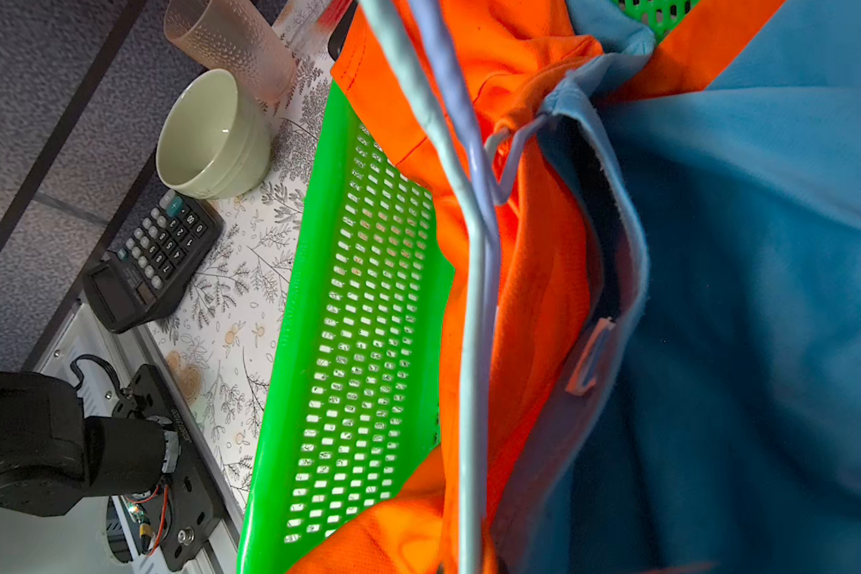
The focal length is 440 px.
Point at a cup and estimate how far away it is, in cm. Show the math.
Pixel: (216, 27)
Edges: (204, 65), (258, 11)
Span in the image = √((258 − 204)² + (65 − 11)²) = 76 px
Physical span ≈ 6.9 cm
Depth = focal length × physical span / span in the image = 440 × 6.9 / 76 = 39.9 cm
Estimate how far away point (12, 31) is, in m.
0.422
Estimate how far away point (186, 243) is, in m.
0.455
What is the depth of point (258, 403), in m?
0.373
